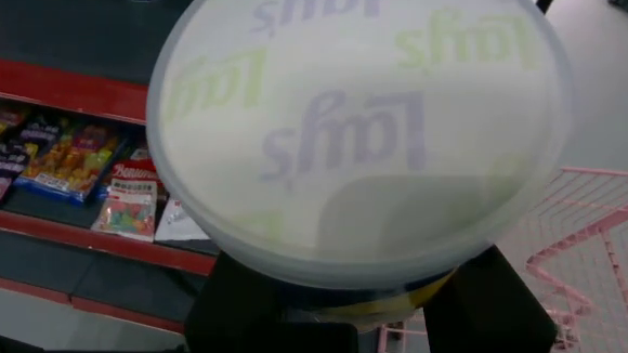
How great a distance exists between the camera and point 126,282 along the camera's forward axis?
1029 millimetres

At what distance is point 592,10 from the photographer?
2.333 metres

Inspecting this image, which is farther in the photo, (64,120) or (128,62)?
(64,120)

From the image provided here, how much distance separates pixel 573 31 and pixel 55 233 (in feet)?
9.113

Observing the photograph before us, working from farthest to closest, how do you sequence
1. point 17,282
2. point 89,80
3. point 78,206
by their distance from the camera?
point 17,282 → point 78,206 → point 89,80

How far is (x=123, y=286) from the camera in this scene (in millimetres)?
1024

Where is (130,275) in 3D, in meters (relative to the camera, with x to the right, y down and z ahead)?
(-0.529, 0.285, 1.038)

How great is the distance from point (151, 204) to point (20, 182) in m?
0.285

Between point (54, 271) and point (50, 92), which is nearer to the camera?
point (50, 92)

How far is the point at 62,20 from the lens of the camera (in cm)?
42.6

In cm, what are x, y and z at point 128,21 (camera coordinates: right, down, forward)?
(-22.3, -18.7, 42.8)

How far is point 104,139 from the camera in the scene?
80.2 centimetres

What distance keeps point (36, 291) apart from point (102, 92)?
3.192 feet

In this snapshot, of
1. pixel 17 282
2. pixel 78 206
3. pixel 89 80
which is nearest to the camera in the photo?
pixel 89 80

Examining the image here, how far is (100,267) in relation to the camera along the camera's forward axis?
1.048 meters

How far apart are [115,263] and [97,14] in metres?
0.832

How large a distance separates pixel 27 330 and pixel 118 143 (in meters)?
0.657

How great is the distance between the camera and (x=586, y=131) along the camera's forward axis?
5.622 feet

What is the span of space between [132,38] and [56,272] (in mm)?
933

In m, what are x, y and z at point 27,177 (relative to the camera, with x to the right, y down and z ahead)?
(-0.592, 0.001, 0.745)

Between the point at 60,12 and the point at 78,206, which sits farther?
the point at 78,206

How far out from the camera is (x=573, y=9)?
2336 millimetres

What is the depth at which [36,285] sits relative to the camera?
102.0 centimetres
